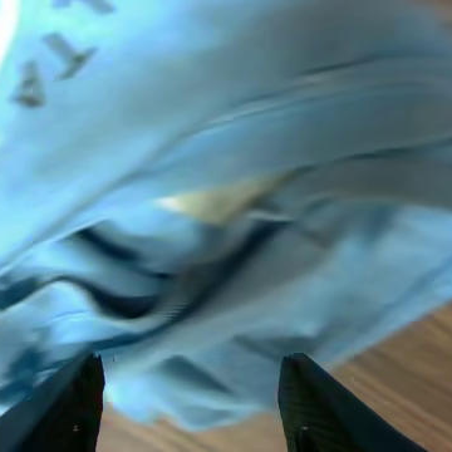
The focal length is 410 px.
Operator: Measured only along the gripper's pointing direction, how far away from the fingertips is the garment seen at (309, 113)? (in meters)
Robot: 0.06
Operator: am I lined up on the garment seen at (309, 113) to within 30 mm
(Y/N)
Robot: N
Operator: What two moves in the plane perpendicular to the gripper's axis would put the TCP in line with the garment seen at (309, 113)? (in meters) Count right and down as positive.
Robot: [0.04, -0.05]
